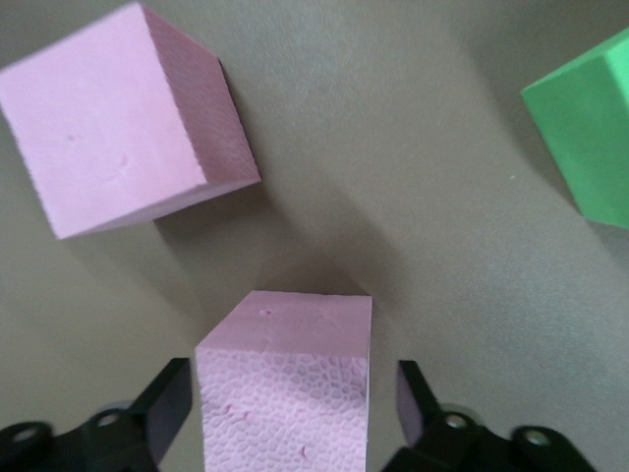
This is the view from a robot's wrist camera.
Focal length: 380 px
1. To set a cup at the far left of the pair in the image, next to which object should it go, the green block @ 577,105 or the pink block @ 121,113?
the pink block
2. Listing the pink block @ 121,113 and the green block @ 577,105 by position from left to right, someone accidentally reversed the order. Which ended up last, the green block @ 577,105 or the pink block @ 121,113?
the pink block
